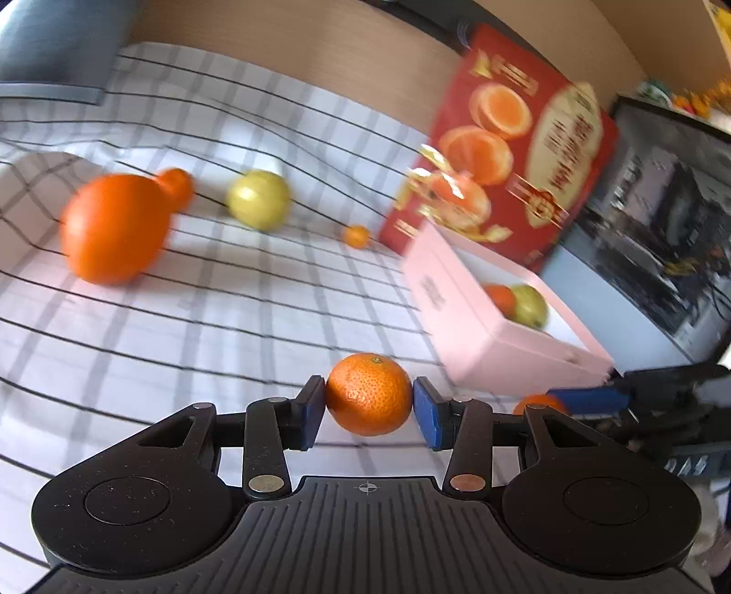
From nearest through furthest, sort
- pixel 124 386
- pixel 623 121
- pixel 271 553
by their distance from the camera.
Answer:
pixel 271 553
pixel 124 386
pixel 623 121

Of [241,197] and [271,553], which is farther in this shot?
[241,197]

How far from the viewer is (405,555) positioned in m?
0.042

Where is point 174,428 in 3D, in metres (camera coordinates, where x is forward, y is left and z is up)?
(0.074, 0.049, -0.033)

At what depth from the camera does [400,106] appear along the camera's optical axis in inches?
16.55

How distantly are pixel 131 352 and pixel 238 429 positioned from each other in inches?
4.48

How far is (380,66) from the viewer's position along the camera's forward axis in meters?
0.382

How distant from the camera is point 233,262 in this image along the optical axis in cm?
26.7

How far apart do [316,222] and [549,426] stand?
367 mm

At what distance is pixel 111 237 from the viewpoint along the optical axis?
0.152 m

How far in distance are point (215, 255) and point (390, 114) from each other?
0.315 metres

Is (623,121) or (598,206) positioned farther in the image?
(598,206)

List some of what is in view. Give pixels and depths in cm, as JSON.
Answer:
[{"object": "checked cloth", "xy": [227, 328], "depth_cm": 20.4}, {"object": "pink box", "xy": [480, 337], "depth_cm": 24.7}, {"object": "red lid", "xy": [516, 146], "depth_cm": 37.9}, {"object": "mandarin", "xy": [369, 394], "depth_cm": 13.1}]

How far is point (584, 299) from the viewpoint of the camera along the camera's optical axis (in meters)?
0.441

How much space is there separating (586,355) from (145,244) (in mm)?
371

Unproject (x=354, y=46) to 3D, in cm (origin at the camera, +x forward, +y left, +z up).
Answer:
(35.8, 1.5, 33.5)

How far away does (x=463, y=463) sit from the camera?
2.47 inches

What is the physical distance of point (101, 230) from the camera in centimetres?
14.7
